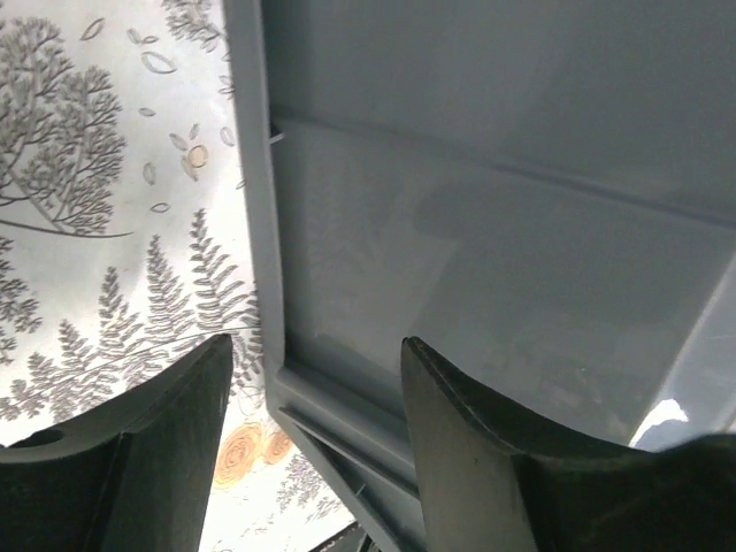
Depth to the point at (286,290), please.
221mm
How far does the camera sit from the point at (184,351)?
188mm
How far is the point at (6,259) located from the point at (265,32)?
110mm
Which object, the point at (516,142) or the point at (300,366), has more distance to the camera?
the point at (300,366)
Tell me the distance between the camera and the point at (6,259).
119mm
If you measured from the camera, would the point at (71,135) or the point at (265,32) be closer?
the point at (71,135)
